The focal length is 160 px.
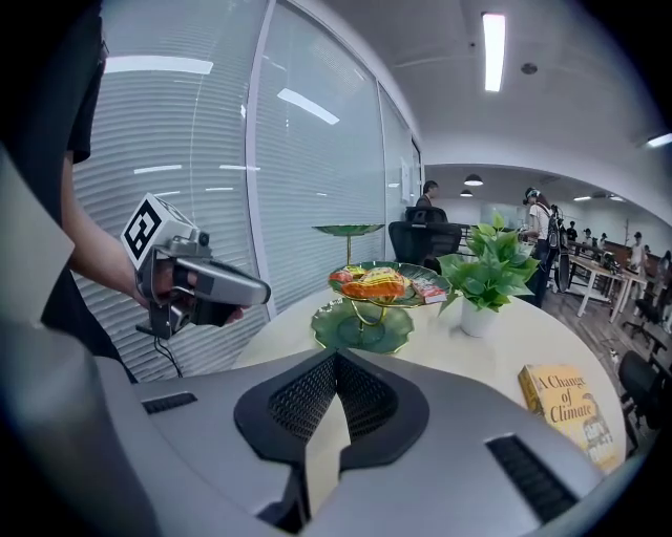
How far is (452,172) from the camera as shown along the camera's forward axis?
118.37 inches

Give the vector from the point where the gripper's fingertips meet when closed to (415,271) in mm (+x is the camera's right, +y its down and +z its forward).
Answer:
(166, -53, 198)

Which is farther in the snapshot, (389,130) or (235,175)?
(389,130)

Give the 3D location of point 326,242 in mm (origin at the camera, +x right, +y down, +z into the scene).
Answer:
(-55, -137, 757)

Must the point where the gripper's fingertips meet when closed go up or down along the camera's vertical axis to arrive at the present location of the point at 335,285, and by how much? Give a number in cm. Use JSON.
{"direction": "up", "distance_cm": 3.1}

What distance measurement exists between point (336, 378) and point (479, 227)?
49.7 centimetres

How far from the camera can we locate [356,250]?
3.321 feet

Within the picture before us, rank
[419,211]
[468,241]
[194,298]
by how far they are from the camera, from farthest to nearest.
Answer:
[419,211] → [468,241] → [194,298]

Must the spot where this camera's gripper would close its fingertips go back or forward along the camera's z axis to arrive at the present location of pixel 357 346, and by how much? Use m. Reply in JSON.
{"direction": "forward", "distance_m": 0.224}

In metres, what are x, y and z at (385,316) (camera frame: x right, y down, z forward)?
(0.135, 0.126, 0.423)

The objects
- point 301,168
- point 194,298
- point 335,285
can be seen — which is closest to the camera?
point 194,298

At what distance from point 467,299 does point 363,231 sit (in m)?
0.302

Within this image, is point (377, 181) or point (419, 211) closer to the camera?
point (419, 211)

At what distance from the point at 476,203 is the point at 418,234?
159.00 inches

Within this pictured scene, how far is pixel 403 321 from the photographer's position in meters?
0.371

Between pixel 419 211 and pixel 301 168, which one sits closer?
pixel 301 168

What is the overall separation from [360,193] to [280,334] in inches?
35.09

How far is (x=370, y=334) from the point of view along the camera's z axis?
0.373m

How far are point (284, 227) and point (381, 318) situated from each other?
1.520 feet

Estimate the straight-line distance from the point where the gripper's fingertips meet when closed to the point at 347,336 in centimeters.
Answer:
29.0

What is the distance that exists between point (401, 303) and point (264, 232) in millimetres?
483

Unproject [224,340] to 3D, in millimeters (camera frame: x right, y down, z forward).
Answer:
(-371, 227, 432)

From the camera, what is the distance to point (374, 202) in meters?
1.094

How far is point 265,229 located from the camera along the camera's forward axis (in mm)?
500

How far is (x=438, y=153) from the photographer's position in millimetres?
2322

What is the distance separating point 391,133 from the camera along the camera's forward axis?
1204 mm

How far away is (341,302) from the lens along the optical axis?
1.568 feet
